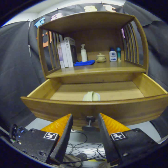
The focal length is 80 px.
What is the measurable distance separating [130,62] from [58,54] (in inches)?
20.69

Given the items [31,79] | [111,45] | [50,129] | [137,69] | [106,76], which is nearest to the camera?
[50,129]

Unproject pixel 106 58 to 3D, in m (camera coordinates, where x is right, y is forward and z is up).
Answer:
(0.193, 0.592, 0.253)

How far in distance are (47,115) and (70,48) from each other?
480 millimetres

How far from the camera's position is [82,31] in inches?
19.64

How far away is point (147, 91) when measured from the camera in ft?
0.780

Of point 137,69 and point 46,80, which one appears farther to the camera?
point 46,80

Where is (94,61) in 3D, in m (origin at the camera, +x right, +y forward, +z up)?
(0.081, 0.560, 0.198)

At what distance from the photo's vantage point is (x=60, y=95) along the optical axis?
382 mm

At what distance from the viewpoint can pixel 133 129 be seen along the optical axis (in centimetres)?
6.0

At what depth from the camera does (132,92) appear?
1.037 feet

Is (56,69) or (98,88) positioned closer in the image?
(98,88)

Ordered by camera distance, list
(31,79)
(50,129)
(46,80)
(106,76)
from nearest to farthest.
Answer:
(50,129) → (46,80) → (106,76) → (31,79)

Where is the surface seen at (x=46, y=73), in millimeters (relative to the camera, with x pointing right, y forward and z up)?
(-206, 378, 68)

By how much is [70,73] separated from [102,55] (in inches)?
12.95

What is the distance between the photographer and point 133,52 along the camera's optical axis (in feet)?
1.136

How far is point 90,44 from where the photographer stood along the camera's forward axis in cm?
55.4

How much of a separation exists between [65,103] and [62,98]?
0.225 m

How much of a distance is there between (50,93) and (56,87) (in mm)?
75

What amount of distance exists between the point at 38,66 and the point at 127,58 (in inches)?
45.64

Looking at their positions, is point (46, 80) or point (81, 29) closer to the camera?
point (46, 80)

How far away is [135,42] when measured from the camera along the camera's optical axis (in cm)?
28.8

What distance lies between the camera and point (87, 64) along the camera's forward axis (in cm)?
50.1
